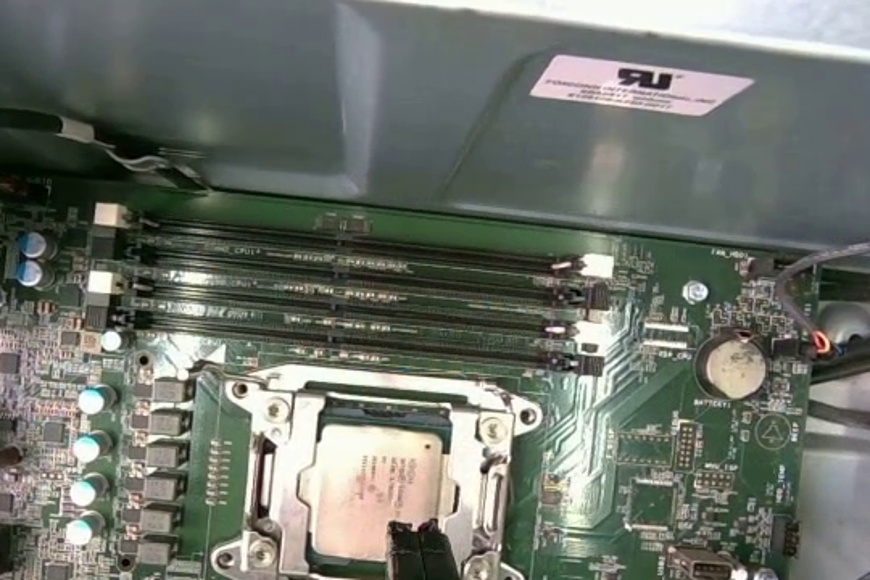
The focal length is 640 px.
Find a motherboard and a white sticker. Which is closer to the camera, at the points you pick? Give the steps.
Motherboard: at (187, 397), depth: about 20.6 cm
White sticker: at (577, 79), depth: about 10.0 cm
Comparison: 10.0 < 20.6
Closer to the camera: white sticker
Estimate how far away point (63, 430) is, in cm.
20.8
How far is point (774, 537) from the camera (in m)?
0.217
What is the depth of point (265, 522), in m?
0.207
